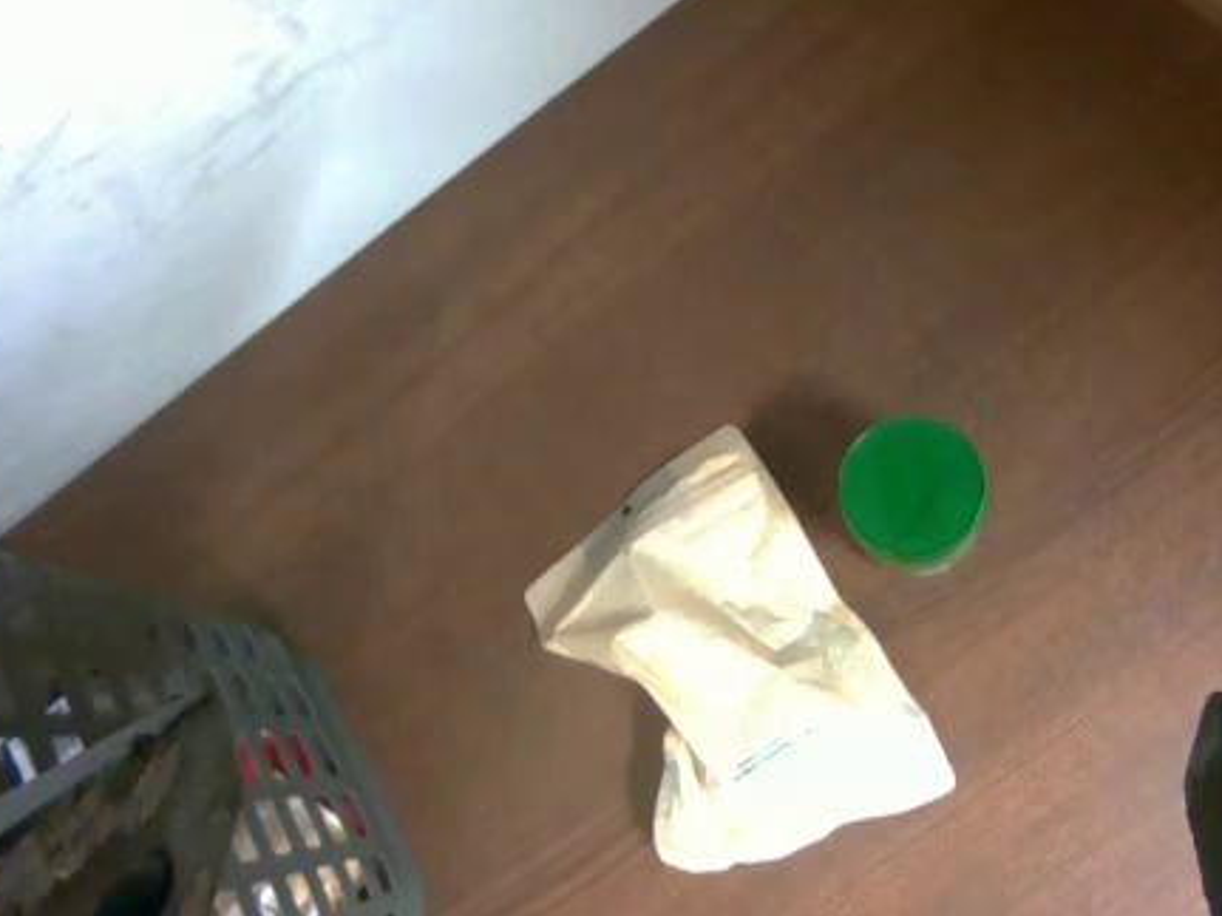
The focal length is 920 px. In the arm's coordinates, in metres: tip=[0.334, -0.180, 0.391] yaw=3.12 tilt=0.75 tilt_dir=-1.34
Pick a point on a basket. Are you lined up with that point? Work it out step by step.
Basket: at (1, 659)
Going straight down, the gripper lands at: (894, 700)
Error right in the picture ≈ -0.297 m
Error up in the picture ≈ 0.011 m
Picture right, in the arm's axes = (cos(yaw), sin(yaw)) = (cos(3.12), sin(3.12)) = (-1.000, 0.022)
Picture up, in the arm's axes = (-sin(yaw), cos(yaw)) = (-0.022, -1.000)
Move = error right · picture right + error up · picture up = -0.297 · (-1.000, 0.022) + 0.011 · (-0.022, -1.000) = (0.297, -0.018) m
New position = tip + move = (0.334, -0.180) + (0.297, -0.018) = (0.631, -0.198) m
Distance to move = √(0.297² + (-0.018)²) = 0.298 m
Lined up (within 0.02 m)? 0.298 ≥ 0.02, so no
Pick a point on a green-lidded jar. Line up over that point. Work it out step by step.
Green-lidded jar: at (914, 477)
Going straight down, the gripper lands at: (894, 700)
Error right in the picture ≈ 0.017 m
Error up in the picture ≈ 0.096 m
Picture right, in the arm's axes = (cos(yaw), sin(yaw)) = (cos(3.12), sin(3.12)) = (-1.000, 0.022)
Picture up, in the arm's axes = (-sin(yaw), cos(yaw)) = (-0.022, -1.000)
Move = error right · picture right + error up · picture up = 0.017 · (-1.000, 0.022) + 0.096 · (-0.022, -1.000) = (-0.019, -0.096) m
New position = tip + move = (0.334, -0.180) + (-0.019, -0.096) = (0.315, -0.276) m
Distance to move = √((-0.019)² + (-0.096)²) = 0.098 m
Already lined up (within 0.02 m)? 0.098 ≥ 0.02, so no
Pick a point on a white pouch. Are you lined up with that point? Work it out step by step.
White pouch: at (687, 602)
Going straight down, the gripper lands at: (894, 700)
Error right in the picture ≈ -0.101 m
Error up in the picture ≈ 0.046 m
Picture right, in the arm's axes = (cos(yaw), sin(yaw)) = (cos(3.12), sin(3.12)) = (-1.000, 0.022)
Picture up, in the arm's axes = (-sin(yaw), cos(yaw)) = (-0.022, -1.000)
Move = error right · picture right + error up · picture up = -0.101 · (-1.000, 0.022) + 0.046 · (-0.022, -1.000) = (0.100, -0.048) m
New position = tip + move = (0.334, -0.180) + (0.100, -0.048) = (0.434, -0.228) m
Distance to move = √(0.100² + (-0.048)²) = 0.111 m
Lined up (within 0.02 m)? 0.111 ≥ 0.02, so no
